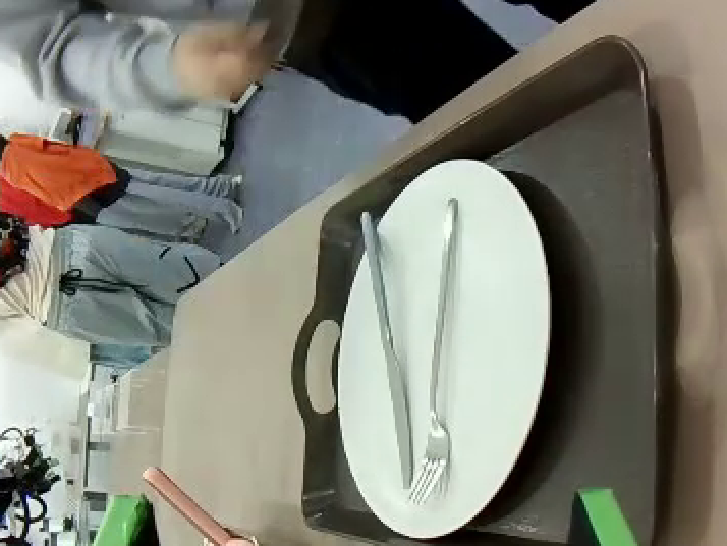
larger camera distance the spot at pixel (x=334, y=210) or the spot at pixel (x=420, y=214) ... The spot at pixel (x=334, y=210)
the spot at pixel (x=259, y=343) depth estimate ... 34.6 in
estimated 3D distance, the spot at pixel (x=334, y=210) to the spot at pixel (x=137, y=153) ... 150.7 in
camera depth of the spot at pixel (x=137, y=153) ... 165.8 in
